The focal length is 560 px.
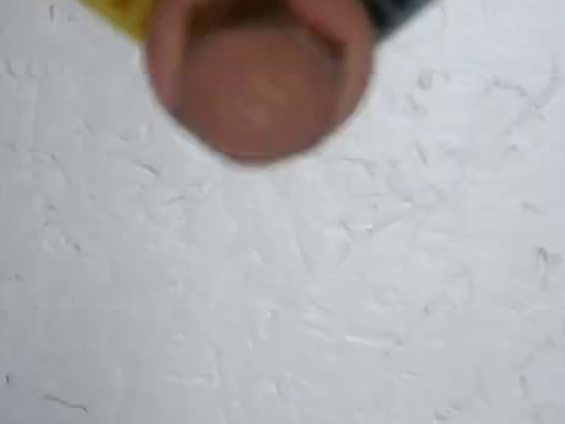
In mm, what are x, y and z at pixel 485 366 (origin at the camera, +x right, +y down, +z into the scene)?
(103, 79, 293)

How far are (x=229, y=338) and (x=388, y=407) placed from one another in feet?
0.295

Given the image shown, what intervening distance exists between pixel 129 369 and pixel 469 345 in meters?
0.181

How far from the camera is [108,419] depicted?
30.8 cm

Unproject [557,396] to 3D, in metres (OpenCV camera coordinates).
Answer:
(0.138, 0.092, 0.289)

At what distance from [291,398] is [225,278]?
0.072 m

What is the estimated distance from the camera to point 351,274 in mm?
300

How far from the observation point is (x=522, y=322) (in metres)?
0.292

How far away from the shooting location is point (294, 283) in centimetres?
30.2

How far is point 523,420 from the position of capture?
29.0cm

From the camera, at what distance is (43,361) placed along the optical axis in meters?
0.312

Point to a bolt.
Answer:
(258, 58)

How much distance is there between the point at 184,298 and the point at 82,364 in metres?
0.067

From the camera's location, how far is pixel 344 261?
30.0cm

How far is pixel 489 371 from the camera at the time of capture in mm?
292
